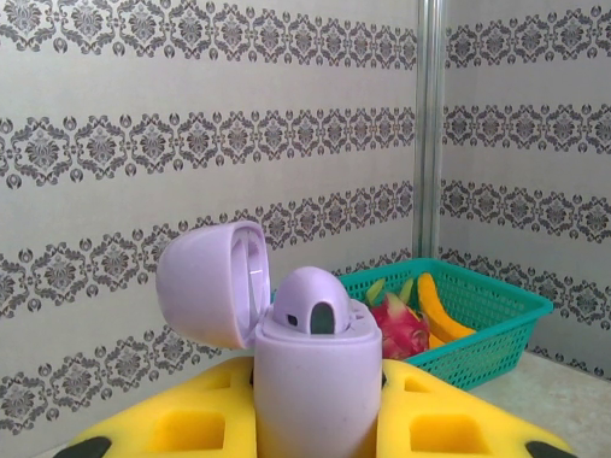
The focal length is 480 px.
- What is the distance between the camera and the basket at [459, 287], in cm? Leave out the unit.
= 77.9
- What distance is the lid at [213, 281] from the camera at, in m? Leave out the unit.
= 0.077
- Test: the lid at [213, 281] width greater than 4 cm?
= No.
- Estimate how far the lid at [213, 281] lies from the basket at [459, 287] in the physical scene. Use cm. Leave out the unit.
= 75.5
